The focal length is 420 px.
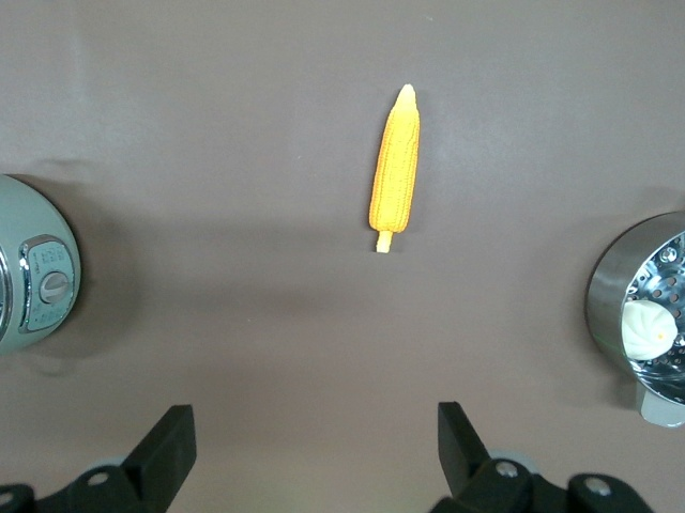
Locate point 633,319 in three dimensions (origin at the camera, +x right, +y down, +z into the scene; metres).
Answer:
(0.371, 0.078, 0.528)

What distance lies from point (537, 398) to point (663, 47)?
481mm

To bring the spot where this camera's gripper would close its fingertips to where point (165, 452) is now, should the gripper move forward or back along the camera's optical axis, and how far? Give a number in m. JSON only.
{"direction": "back", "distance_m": 0.039}

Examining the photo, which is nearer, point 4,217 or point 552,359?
point 4,217

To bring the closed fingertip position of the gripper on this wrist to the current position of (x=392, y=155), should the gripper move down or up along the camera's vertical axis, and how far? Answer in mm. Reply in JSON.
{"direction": "up", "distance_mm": 184}

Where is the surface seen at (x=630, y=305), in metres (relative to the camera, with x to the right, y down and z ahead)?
(0.375, 0.062, 0.538)

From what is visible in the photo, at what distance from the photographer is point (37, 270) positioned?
0.49m

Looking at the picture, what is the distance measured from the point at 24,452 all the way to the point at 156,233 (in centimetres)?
43.3

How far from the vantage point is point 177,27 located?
20.73 inches

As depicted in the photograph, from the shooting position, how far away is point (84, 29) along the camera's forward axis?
53.3 centimetres

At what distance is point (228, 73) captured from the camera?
534 millimetres

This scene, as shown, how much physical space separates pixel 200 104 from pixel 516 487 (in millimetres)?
564

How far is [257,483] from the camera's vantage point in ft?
2.11

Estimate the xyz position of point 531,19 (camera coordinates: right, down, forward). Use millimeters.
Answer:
(228, -293, 503)

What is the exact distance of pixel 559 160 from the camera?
0.53 m

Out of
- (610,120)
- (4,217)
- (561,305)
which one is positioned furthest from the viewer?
(561,305)

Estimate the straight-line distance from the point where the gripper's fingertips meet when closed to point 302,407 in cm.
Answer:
48.4

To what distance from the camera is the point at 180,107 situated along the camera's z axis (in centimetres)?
54.5

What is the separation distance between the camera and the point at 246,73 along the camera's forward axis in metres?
0.53

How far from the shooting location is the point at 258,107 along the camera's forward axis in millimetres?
540

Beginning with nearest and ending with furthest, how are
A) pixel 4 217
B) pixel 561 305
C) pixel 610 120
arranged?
pixel 4 217
pixel 610 120
pixel 561 305

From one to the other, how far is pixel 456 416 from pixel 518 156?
0.48 m

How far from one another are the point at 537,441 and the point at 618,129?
0.45 m

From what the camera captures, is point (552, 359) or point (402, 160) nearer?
point (402, 160)

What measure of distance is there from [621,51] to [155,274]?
675 mm

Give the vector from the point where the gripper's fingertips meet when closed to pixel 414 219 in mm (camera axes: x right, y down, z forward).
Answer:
(104, -112, 393)

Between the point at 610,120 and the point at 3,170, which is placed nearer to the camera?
the point at 610,120
